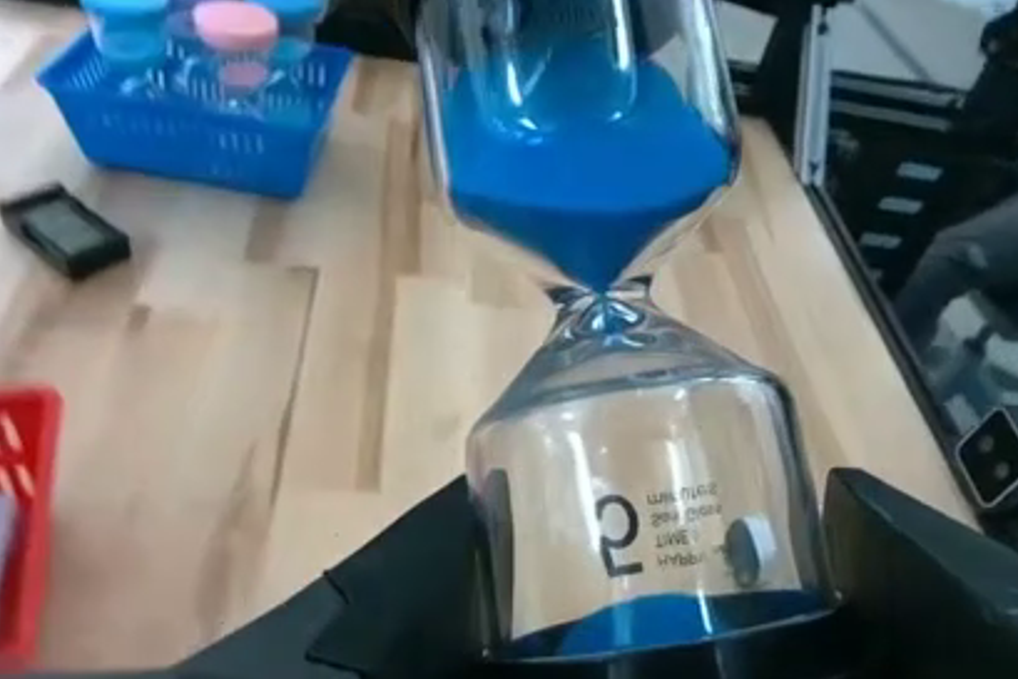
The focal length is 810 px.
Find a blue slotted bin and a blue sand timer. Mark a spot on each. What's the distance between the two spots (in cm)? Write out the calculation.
Blue slotted bin: at (165, 135), depth ≈ 46.3 cm
Blue sand timer: at (635, 456), depth ≈ 8.1 cm
Difference across the image ≈ 28.7 cm
Depth difference = 46.3 − 8.1 = 38.2 cm
Straight-line distance = √(difference across the image² + depth difference²) = √(28.7² + 38.2²) = 47.8 cm
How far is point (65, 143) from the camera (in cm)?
49.2
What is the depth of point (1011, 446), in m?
0.421
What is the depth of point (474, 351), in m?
0.445
